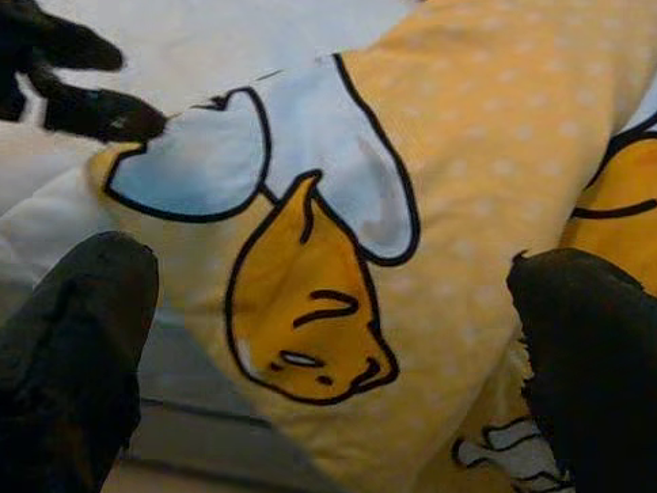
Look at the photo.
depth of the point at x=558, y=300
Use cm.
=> About 9.1 centimeters
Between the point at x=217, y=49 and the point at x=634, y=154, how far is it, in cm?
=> About 30.9 centimeters
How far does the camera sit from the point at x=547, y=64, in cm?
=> About 36.1 centimeters
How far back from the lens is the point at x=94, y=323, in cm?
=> About 7.2 centimeters
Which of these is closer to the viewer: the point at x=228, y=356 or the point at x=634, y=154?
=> The point at x=634, y=154
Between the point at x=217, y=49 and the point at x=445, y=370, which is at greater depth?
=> The point at x=217, y=49
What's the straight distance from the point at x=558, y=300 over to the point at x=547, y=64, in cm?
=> About 31.7 centimeters
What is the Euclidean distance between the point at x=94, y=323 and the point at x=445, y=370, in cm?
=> About 30.7 centimeters
